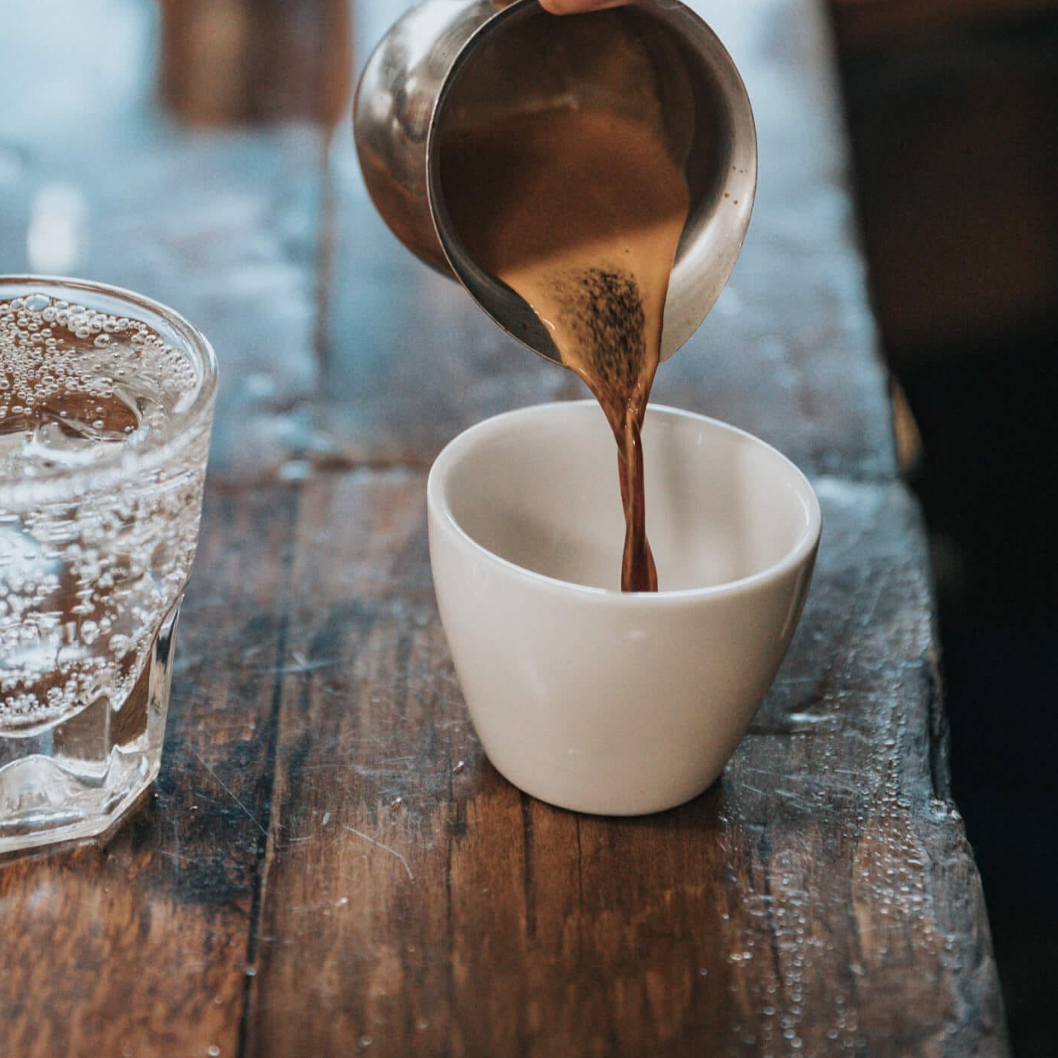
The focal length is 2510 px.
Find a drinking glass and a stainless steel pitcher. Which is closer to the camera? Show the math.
Drinking glass: pixel (4, 542), depth ≈ 38.6 cm
Stainless steel pitcher: pixel (541, 70), depth ≈ 46.0 cm
Depths: 38.6 < 46.0
Closer: drinking glass
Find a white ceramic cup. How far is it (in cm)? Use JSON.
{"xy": [602, 643], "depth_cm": 40.0}
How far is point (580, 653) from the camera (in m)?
0.403
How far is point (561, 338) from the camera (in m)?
0.445
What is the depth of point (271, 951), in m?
0.390
